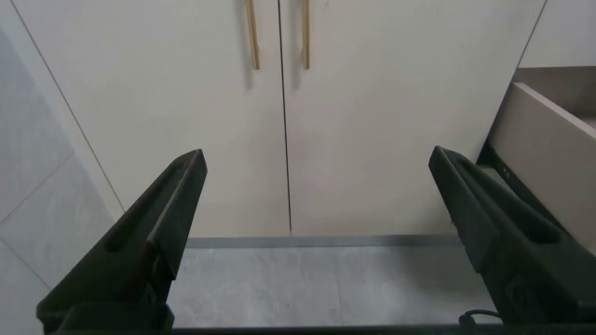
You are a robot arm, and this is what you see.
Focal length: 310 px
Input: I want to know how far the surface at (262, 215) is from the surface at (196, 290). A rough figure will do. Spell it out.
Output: two hundred eighty-one millimetres
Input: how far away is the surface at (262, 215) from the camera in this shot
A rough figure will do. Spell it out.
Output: seven hundred forty-three millimetres
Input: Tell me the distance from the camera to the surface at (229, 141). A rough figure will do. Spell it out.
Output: six hundred nine millimetres
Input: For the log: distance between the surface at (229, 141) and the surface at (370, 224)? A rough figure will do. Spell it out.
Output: four hundred three millimetres
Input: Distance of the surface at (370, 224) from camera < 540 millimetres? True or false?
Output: false
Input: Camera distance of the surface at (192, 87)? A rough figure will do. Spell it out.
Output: five hundred thirty-eight millimetres
